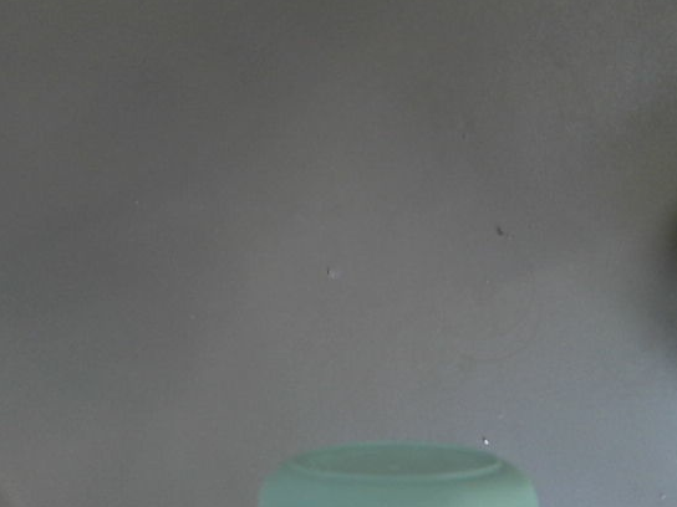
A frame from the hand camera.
The mint green cup seen at (396, 497) sits 0.192 m from the camera.
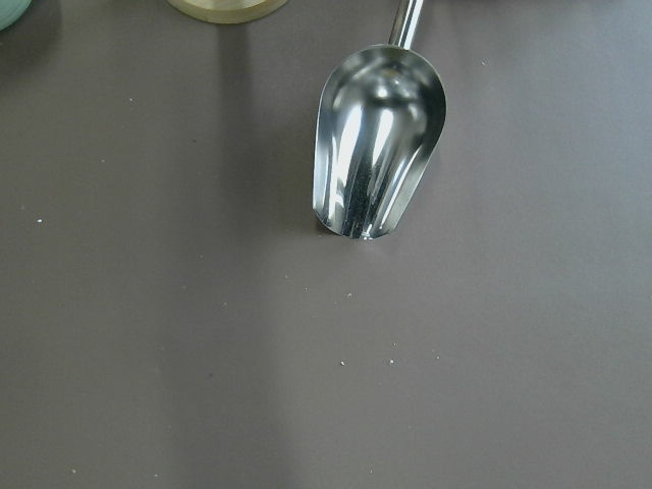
The metal scoop seen at (377, 153) sits 0.374 m from the camera.
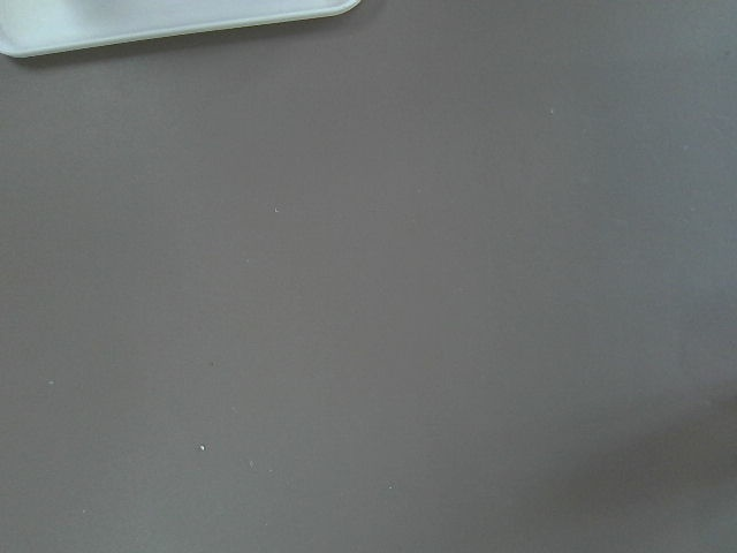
The spot at pixel (74, 286) sits 0.402 m from the camera.
